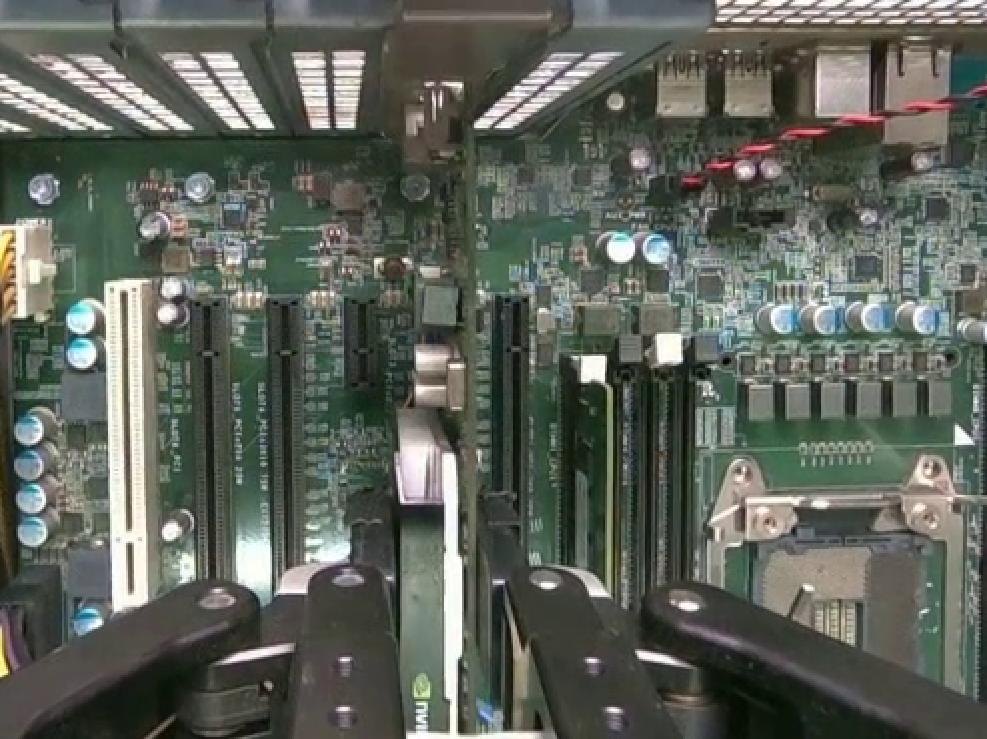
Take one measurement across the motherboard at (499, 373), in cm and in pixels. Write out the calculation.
Physical size ≈ 27.5 cm
Opposite edges: (12, 349), (984, 398)
Apparent size = √((984 - 12)² + (398 - 349)²) = 973 px
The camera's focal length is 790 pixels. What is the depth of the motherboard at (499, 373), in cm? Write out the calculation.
Depth = focal length · physical size / apparent size = 790 · 27.5 / 973 = 22.3 cm
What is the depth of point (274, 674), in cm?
9.5
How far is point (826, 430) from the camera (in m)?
0.22
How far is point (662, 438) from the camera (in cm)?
21.9
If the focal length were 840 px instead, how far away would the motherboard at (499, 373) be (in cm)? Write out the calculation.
Depth = focal length · physical size / apparent size = 840 · 27.5 / 973 = 23.7 cm
